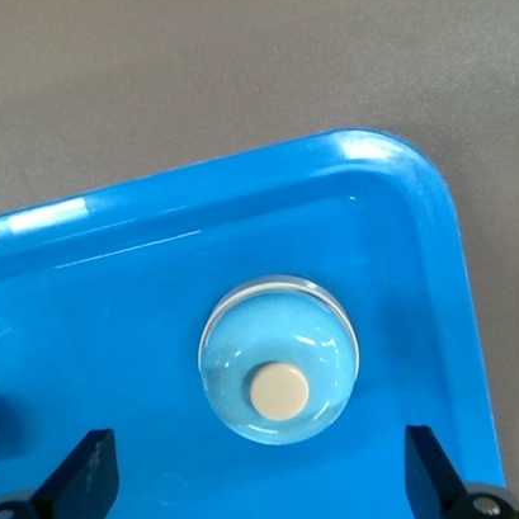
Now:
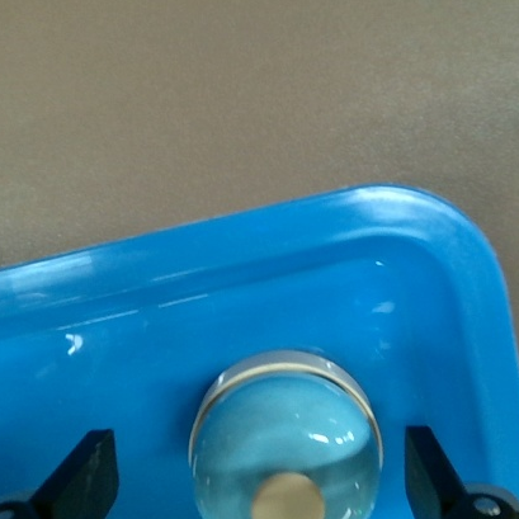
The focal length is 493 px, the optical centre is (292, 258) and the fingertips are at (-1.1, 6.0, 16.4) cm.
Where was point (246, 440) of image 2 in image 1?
[245, 342]
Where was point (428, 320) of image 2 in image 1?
[394, 246]
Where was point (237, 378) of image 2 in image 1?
[237, 296]
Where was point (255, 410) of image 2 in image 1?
[252, 318]
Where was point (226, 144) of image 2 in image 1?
[223, 98]
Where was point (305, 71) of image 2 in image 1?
[289, 34]
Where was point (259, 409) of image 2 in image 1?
[255, 317]
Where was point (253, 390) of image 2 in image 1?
[250, 304]
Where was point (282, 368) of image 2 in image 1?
[274, 287]
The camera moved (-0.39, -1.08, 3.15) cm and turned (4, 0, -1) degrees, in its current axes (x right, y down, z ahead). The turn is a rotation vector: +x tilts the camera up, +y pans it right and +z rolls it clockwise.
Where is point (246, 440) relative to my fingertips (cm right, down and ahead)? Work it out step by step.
Same point in image 1: (245, 342)
Lens distortion: small
Without the rotation = (245, 342) rotated by (-4, 0, 1) degrees = (243, 377)
Disparity in y = 377 - 440 = -63 px
Pixels from centre = 377 - 258 = 119 px
Depth = (focal length · move down - pixels from centre · move ahead) / disparity = (493 · (-1.08) - 119 · 3.15) / (-63) = (-532.44 - 374.85) / (-63) = -907.29 / (-63) = 14.4 cm
Right of the camera = (x - centre x) · depth / focal length = (246 - 292) · 14.4 / 493 = -1.3 cm
Down from the camera = (y - centre y) · depth / focal length = (440 - 258) · 14.4 / 493 = 5.3 cm
From the fingertips = (right, down, depth) - fingertips = (-1.3, 5.3, 14.4) - (-1.1, 6.0, 16.4) = (-0.2, -0.7, -2.0) cm
Would the fingertips close on that exact spot? yes
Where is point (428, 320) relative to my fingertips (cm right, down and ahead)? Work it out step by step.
Same point in image 1: (394, 246)
Lens distortion: small
Without the rotation = (394, 246) rotated by (-4, 0, 1) degrees = (394, 282)
Disparity in y = 282 - 320 = -38 px
Pixels from centre = 282 - 258 = 24 px
Depth = (focal length · move down - pixels from centre · move ahead) / disparity = (493 · (-1.08) - 24 · 3.15) / (-38) = (-532.44 - 75.6) / (-38) = -608.04 / (-38) = 16.0 cm
Right of the camera = (x - centre x) · depth / focal length = (428 - 292) · 16.0 / 493 = 4.4 cm
Down from the camera = (y - centre y) · depth / focal length = (320 - 258) · 16.0 / 493 = 2.0 cm
From the fingertips = (right, down, depth) - fingertips = (4.4, 2.0, 16.0) - (-1.1, 6.0, 16.4) = (5.5, -4.0, -0.4) cm
Would the fingertips close on that exact spot? no
